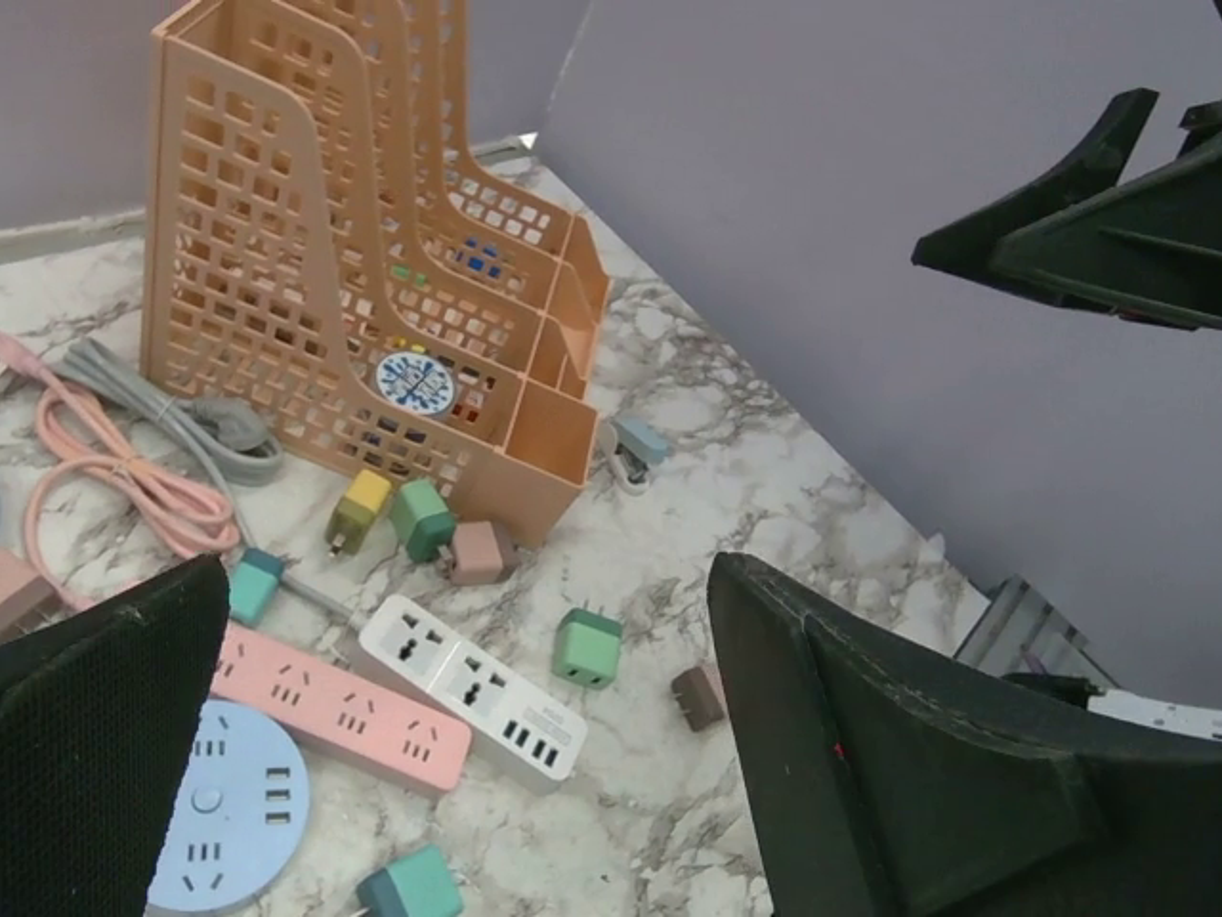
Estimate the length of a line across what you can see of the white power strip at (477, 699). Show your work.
True span ≈ 15.8 cm
Edge pixels: (367, 624), (574, 765)
Span in pixels = √((574 − 367)² + (765 − 624)²) = 250 px
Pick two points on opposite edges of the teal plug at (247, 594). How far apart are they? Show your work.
True span ≈ 4.5 cm
Edge pixels: (235, 620), (267, 555)
Span in pixels = √((267 − 235)² + (620 − 555)²) = 72 px
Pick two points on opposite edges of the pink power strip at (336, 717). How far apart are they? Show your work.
True span ≈ 4.5 cm
Edge pixels: (323, 749), (354, 678)
Span in pixels = √((354 − 323)² + (749 − 678)²) = 77 px
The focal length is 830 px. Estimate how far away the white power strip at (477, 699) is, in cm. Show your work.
Distance = focal length × true span / span in pixels = 830 × 15.8 / 250 = 52.5 cm
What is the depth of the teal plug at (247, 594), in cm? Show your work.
Distance = focal length × true span / span in pixels = 830 × 4.5 / 72 = 51.9 cm
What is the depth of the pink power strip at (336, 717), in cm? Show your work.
Distance = focal length × true span / span in pixels = 830 × 4.5 / 77 = 48.5 cm
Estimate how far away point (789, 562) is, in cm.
74.3
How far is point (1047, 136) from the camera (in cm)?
67.7
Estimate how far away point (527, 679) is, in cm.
54.4
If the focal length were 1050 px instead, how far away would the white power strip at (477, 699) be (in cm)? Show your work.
Distance = focal length × true span / span in pixels = 1050 × 15.8 / 250 = 66.4 cm
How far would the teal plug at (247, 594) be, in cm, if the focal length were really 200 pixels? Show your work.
Distance = focal length × true span / span in pixels = 200 × 4.5 / 72 = 12.5 cm
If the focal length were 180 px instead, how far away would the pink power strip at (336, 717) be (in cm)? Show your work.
Distance = focal length × true span / span in pixels = 180 × 4.5 / 77 = 10.5 cm
